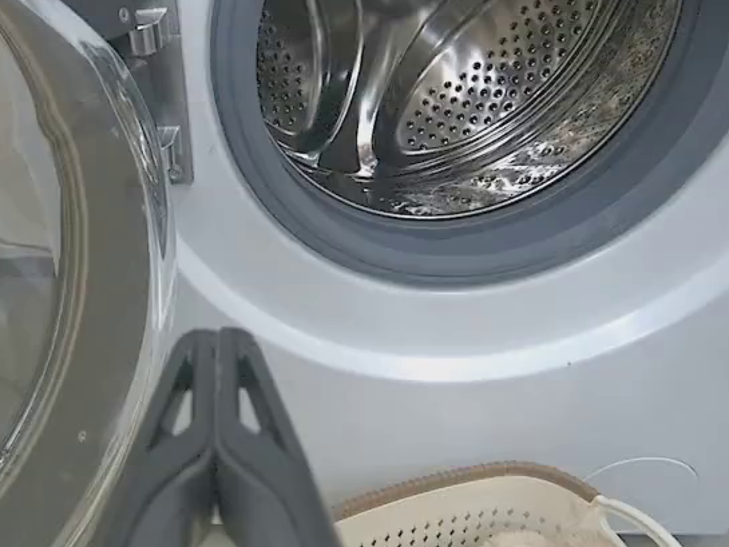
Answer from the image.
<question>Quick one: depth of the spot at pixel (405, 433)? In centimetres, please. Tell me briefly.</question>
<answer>The z-distance from the camera to the spot at pixel (405, 433) is 58.1 centimetres.</answer>
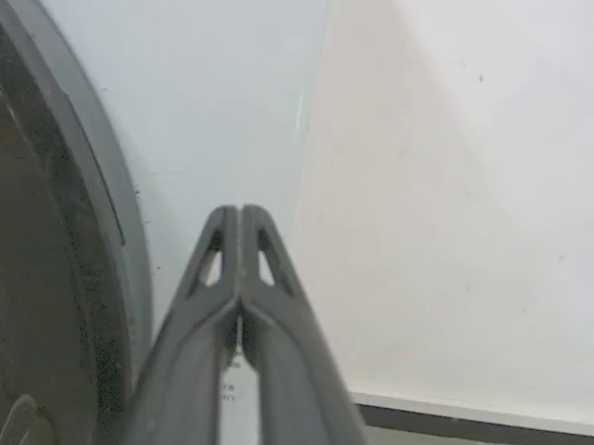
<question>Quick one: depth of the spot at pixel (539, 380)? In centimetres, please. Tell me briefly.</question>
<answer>The z-distance from the camera to the spot at pixel (539, 380) is 88.1 centimetres.</answer>
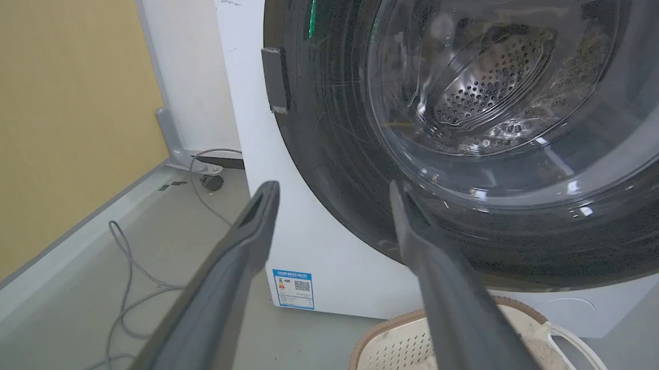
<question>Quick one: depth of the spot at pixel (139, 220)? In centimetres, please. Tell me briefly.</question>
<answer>The z-distance from the camera to the spot at pixel (139, 220) is 85.0 centimetres.</answer>
